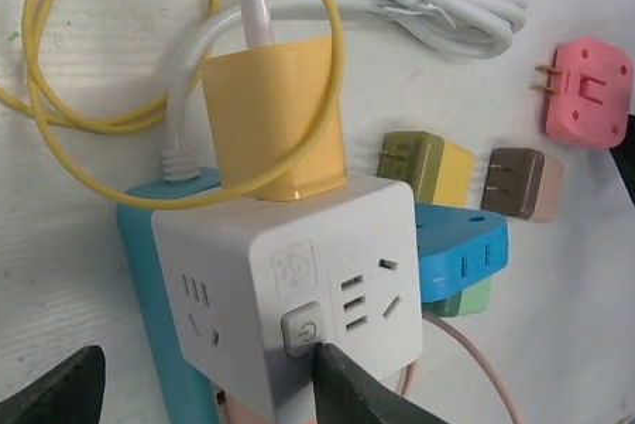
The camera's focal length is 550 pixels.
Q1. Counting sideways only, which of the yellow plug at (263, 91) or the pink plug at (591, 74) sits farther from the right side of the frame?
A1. the yellow plug

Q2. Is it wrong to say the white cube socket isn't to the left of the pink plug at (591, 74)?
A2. yes

